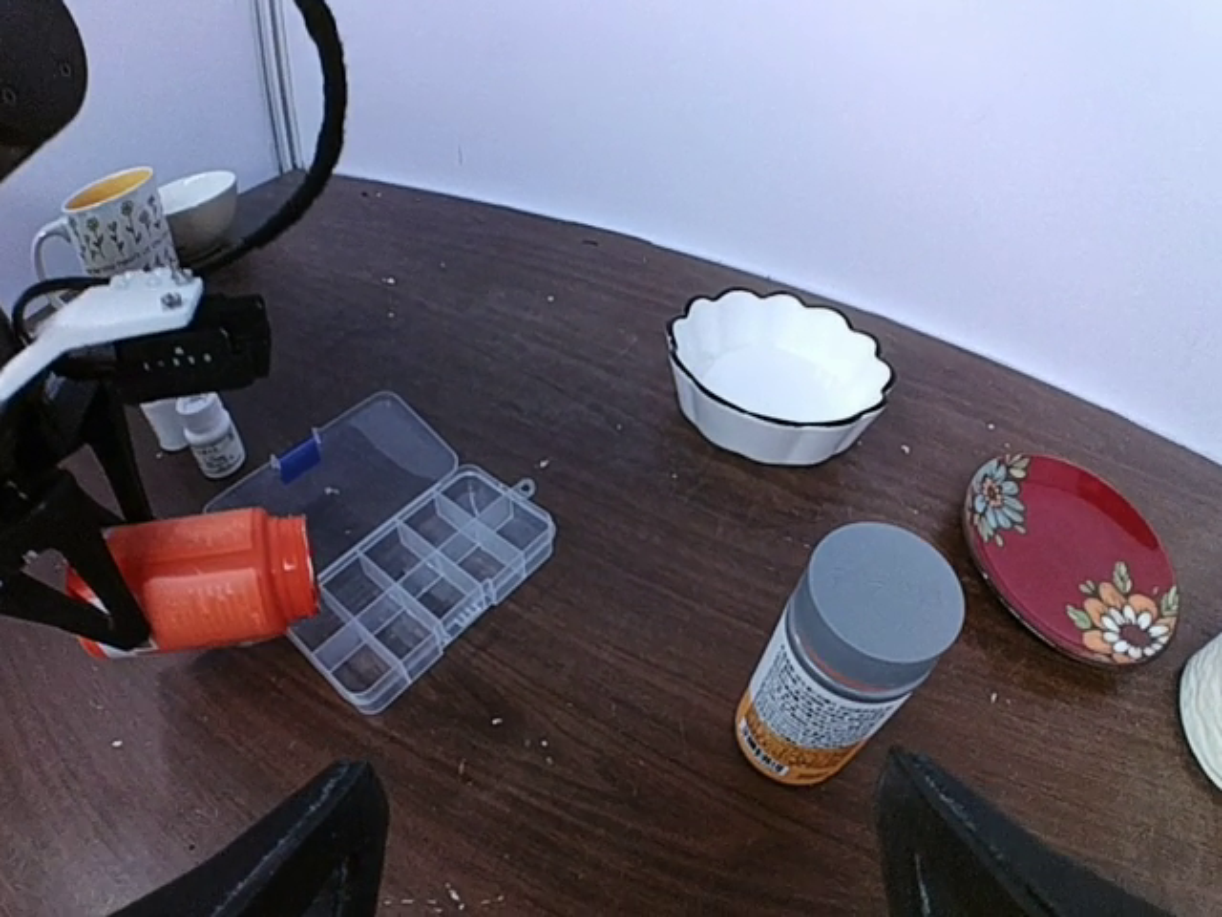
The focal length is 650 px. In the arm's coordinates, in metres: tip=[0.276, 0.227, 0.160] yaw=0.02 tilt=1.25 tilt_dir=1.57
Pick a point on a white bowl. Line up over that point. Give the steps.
White bowl: pixel (778, 369)
Where the gripper would land: below the picture
Offset right in the picture ≈ 0.111 m
Offset up in the picture ≈ 0.318 m
Picture right, in the arm's axes = (cos(yaw), sin(yaw)) = (cos(0.02), sin(0.02)) = (1.000, 0.020)
Picture up, in the arm's axes = (-sin(yaw), cos(yaw)) = (-0.020, 1.000)
Move = offset right · picture right + offset up · picture up = 0.111 · (1.000, 0.020) + 0.318 · (-0.020, 1.000) = (0.105, 0.320) m
New position = tip + move = (0.276, 0.227) + (0.105, 0.320) = (0.381, 0.547) m
Distance to move = √(0.105² + 0.320²) = 0.337 m
Lined up before the move (within 0.02 m)? 0.337 ≥ 0.02, so no
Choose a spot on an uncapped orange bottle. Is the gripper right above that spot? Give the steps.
Uncapped orange bottle: pixel (195, 577)
Where the gripper would land: below the picture
Offset right in the picture ≈ -0.154 m
Offset up in the picture ≈ 0.088 m
Picture right, in the arm's axes = (cos(yaw), sin(yaw)) = (cos(0.02), sin(0.02)) = (1.000, 0.020)
Picture up, in the arm's axes = (-sin(yaw), cos(yaw)) = (-0.020, 1.000)
Move = offset right · picture right + offset up · picture up = -0.154 · (1.000, 0.020) + 0.088 · (-0.020, 1.000) = (-0.156, 0.085) m
New position = tip + move = (0.276, 0.227) + (-0.156, 0.085) = (0.120, 0.312) m
Distance to move = √((-0.156)² + 0.085²) = 0.178 m
Lined up (within 0.02 m)? 0.178 ≥ 0.02, so no
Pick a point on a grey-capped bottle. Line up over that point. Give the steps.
Grey-capped bottle: pixel (852, 652)
Where the gripper would land: below the picture
Offset right in the picture ≈ 0.065 m
Offset up in the picture ≈ 0.054 m
Picture right, in the arm's axes = (cos(yaw), sin(yaw)) = (cos(0.02), sin(0.02)) = (1.000, 0.020)
Picture up, in the arm's axes = (-sin(yaw), cos(yaw)) = (-0.020, 1.000)
Move = offset right · picture right + offset up · picture up = 0.065 · (1.000, 0.020) + 0.054 · (-0.020, 1.000) = (0.064, 0.055) m
New position = tip + move = (0.276, 0.227) + (0.064, 0.055) = (0.340, 0.282) m
Distance to move = √(0.064² + 0.055²) = 0.084 m
Lined up before the move (within 0.02 m)? 0.084 ≥ 0.02, so no
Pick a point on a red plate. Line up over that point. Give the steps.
Red plate: pixel (1068, 554)
Where the gripper would land: below the picture
Offset right in the picture ≈ 0.270 m
Offset up in the picture ≈ 0.162 m
Picture right, in the arm's axes = (cos(yaw), sin(yaw)) = (cos(0.02), sin(0.02)) = (1.000, 0.020)
Picture up, in the arm's axes = (-sin(yaw), cos(yaw)) = (-0.020, 1.000)
Move = offset right · picture right + offset up · picture up = 0.270 · (1.000, 0.020) + 0.162 · (-0.020, 1.000) = (0.267, 0.167) m
New position = tip + move = (0.276, 0.227) + (0.267, 0.167) = (0.543, 0.394) m
Distance to move = √(0.267² + 0.167²) = 0.315 m
Lined up before the move (within 0.02 m)? 0.315 ≥ 0.02, so no
